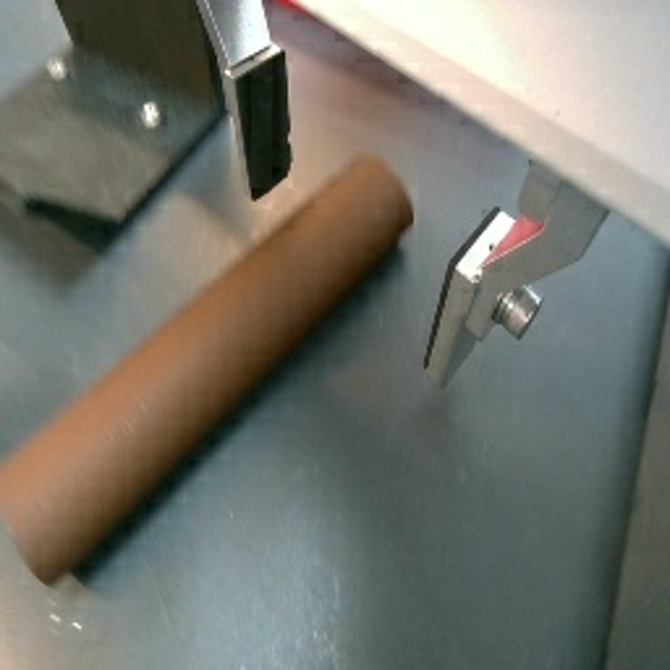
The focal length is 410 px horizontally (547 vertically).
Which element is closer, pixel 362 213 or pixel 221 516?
pixel 221 516

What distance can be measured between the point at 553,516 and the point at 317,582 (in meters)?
0.072

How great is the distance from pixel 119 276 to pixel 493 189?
0.551ft

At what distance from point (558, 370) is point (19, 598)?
18.2 cm

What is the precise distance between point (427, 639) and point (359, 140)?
16.6cm

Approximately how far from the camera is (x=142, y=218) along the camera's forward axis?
18.9cm

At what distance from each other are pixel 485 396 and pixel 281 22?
22.3 cm

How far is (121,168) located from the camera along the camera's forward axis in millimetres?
195

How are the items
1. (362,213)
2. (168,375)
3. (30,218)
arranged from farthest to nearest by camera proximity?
(30,218) → (362,213) → (168,375)

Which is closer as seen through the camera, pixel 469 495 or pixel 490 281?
pixel 490 281

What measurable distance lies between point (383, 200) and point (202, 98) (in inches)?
4.65

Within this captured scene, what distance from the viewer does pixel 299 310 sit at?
0.458ft

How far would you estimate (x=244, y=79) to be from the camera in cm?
12.8

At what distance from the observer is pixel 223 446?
138 millimetres

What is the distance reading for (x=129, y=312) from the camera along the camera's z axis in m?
0.165

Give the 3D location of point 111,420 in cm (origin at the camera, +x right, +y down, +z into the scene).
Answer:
(-6.3, 1.9, 11.8)

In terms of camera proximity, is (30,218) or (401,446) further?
(30,218)

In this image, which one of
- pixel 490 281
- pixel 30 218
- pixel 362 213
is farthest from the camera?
pixel 30 218

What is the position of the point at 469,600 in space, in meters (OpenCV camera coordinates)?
(0.040, 0.056, 0.114)

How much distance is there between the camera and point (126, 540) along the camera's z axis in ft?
0.416

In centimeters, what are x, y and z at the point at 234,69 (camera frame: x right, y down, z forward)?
(-2.9, -6.2, 12.5)

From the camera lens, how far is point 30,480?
0.111 meters

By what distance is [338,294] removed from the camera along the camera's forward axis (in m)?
0.149
